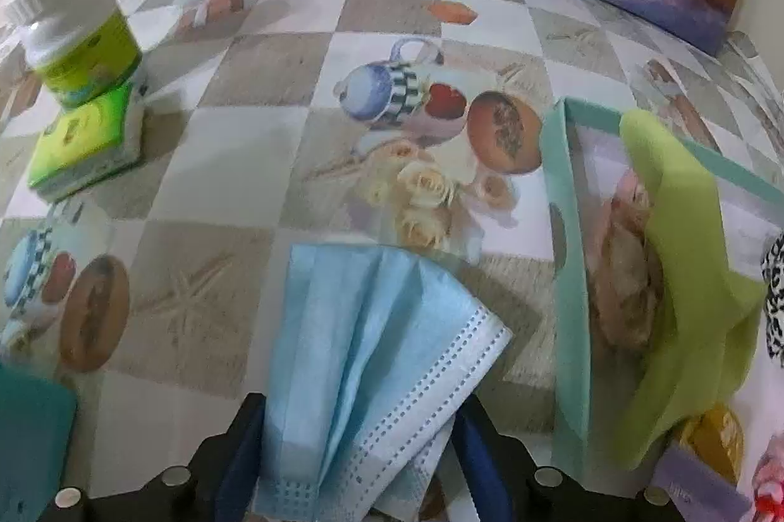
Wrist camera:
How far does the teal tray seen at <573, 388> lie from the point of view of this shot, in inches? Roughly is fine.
4 inches.
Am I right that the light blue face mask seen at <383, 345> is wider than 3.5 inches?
No.
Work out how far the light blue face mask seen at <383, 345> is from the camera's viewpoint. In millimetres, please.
108 millimetres.
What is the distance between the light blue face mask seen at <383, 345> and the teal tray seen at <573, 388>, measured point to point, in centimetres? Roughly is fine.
6 centimetres.
